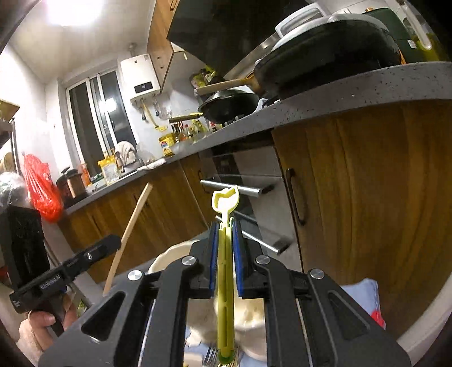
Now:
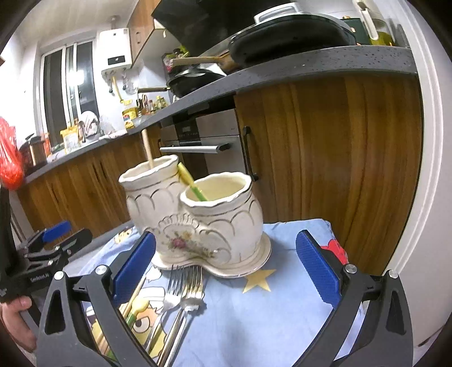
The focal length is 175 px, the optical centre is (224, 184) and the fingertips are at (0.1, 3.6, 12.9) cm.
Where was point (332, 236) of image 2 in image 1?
[375, 305]
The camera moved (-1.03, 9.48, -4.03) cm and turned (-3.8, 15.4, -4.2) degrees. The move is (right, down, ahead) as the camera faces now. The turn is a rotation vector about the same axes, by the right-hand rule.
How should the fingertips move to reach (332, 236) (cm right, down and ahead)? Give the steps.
Match in image 1: (375, 305)
Lens distortion: too large to triangulate
Depth by eye ≈ 22.8 cm
Right of the camera ≈ 17.1 cm
Down from the camera ≈ 8.2 cm
Offset = (right, down, depth) - fingertips = (17.1, 8.2, 22.8) - (0.1, 3.6, 12.9) = (17.0, 4.6, 9.9) cm
Between the fingers? no
